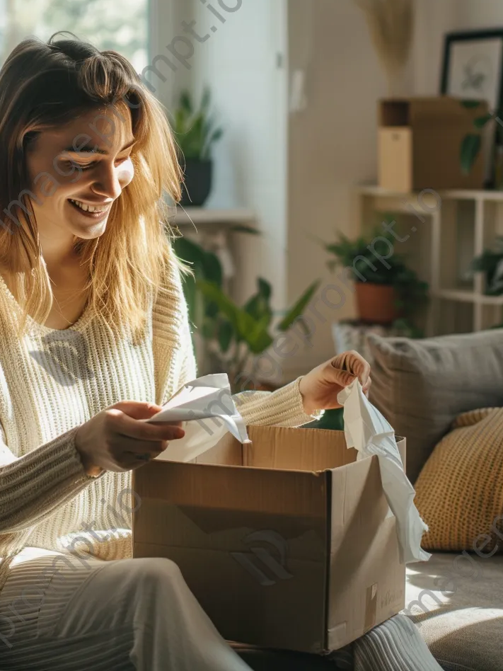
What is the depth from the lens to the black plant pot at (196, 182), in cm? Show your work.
Edges: (197, 157), (195, 207)
Actual size across the view ≈ 21.0 cm
Apparent size = sqrt((197 - 195)^2 + (207 - 157)^2) = 50 px
Focal length ≈ 1040 px
Distance = focal length * actual size / apparent size = 1040 * 21.0 / 50 = 436.8 cm
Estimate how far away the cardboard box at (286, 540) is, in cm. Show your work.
Edges: (133, 540), (398, 540)
Actual size across the view ≈ 28.7 cm
Apparent size = 398 - 133 = 265 px
Distance = focal length * actual size / apparent size = 1040 * 28.7 / 265 = 112.6 cm
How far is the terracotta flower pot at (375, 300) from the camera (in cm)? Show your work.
Edges: (355, 303), (396, 303)
Actual size across the view ≈ 15.3 cm
Apparent size = 396 - 355 = 41 px
Distance = focal length * actual size / apparent size = 1040 * 15.3 / 41 = 388.1 cm
